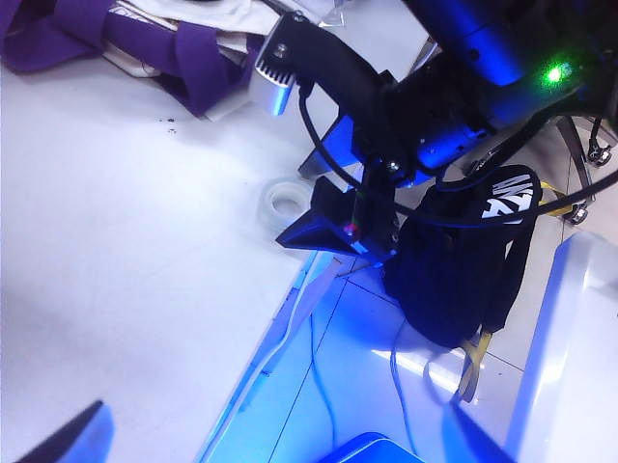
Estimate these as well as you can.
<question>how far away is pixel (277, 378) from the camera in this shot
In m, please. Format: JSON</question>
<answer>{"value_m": 1.035}</answer>
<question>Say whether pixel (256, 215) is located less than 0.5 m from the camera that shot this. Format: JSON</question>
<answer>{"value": true}</answer>
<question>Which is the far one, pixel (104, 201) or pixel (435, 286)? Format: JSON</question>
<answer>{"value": "pixel (435, 286)"}</answer>
